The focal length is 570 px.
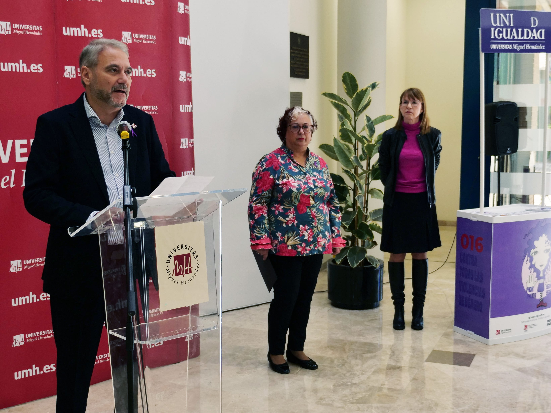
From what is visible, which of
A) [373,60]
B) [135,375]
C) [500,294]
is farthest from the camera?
[373,60]

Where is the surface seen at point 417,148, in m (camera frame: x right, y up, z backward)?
(1.04, 0.42, -4.18)

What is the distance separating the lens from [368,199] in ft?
18.3

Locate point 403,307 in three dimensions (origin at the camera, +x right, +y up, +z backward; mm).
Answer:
(1011, -799, -4513)

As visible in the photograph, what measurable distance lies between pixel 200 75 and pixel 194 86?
0.11 metres

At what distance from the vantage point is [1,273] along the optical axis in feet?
10.3

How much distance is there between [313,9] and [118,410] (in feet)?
16.6

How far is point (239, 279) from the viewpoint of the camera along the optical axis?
195 inches

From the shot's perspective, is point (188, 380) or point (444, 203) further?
point (444, 203)

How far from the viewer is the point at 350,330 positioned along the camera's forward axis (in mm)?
4418

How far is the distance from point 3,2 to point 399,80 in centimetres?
616

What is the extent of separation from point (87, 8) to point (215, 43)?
56.7 inches

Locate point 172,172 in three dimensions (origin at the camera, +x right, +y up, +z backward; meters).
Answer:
(-0.44, 0.15, -2.47)

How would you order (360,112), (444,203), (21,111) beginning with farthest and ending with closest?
1. (444,203)
2. (360,112)
3. (21,111)

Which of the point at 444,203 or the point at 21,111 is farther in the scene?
the point at 444,203

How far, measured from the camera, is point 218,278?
6.64 ft

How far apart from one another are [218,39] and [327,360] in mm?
2628

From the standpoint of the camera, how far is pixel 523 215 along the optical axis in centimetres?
402

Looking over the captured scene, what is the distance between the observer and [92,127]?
220 cm

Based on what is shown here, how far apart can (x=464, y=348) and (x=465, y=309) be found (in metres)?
0.34

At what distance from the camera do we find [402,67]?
27.7 feet
